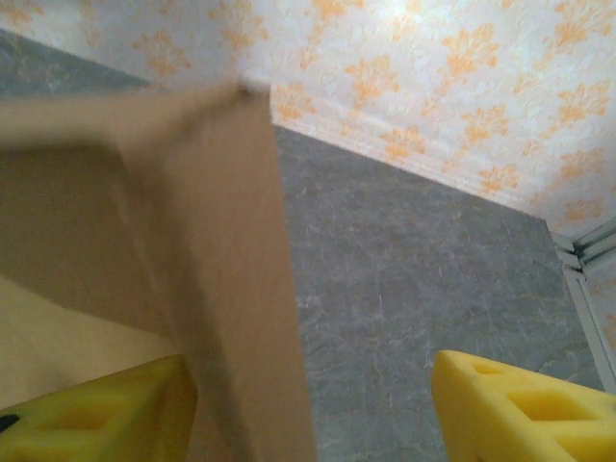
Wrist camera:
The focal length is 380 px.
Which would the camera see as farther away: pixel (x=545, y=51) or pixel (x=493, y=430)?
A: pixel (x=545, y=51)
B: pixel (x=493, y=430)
A
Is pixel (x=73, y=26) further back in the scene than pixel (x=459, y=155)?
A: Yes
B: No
B
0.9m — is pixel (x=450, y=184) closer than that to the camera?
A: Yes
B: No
A
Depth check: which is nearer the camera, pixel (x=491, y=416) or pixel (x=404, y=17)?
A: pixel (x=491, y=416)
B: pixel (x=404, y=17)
A
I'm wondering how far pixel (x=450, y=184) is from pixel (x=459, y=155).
0.05m
